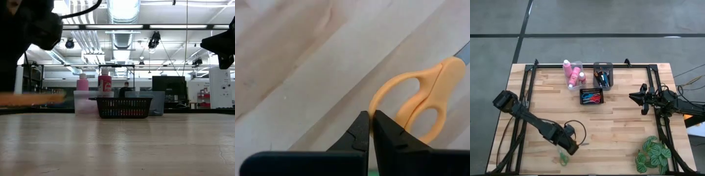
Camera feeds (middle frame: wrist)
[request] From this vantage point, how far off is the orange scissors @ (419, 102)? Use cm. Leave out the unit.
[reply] 11.4
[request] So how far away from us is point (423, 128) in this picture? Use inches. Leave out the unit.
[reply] 6.5
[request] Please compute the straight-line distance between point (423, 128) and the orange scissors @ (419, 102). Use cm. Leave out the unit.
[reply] 6.6
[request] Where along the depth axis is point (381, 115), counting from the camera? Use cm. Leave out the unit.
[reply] 9.6
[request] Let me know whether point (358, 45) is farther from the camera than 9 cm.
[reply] Yes.
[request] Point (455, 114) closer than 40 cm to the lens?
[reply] Yes.
